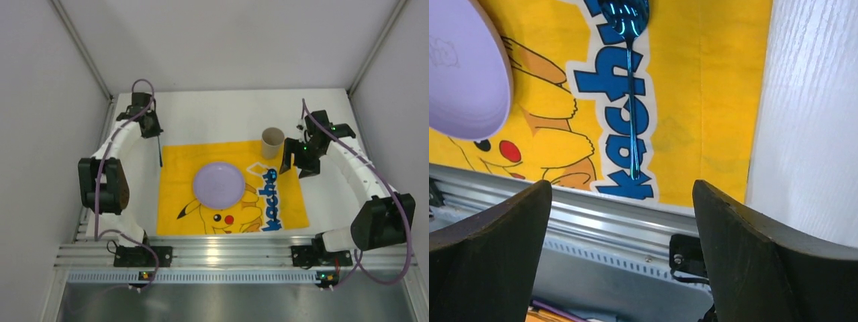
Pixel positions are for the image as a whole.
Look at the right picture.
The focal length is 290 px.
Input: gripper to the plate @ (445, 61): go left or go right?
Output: left
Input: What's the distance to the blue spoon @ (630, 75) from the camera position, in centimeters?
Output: 25.5
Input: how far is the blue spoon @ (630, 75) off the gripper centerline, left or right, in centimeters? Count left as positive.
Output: -0.6
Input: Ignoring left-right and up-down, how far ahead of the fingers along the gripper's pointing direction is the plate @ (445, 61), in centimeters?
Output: 19.0
